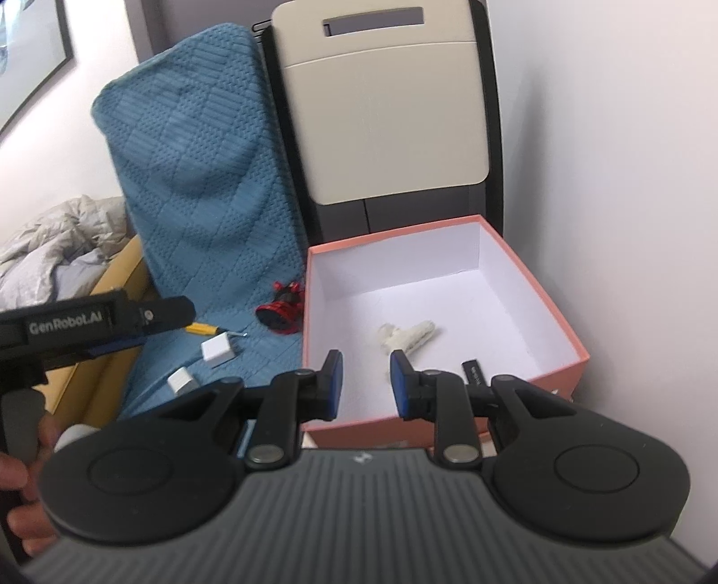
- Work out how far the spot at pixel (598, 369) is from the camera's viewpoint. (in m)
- I'd say 0.443 meters.
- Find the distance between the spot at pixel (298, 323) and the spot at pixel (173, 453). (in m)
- They're about 0.515 meters apart.
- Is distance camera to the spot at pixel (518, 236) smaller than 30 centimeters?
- nope
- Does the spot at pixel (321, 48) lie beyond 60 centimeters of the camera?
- nope
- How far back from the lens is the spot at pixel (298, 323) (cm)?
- Somewhere near 56.0 centimeters.
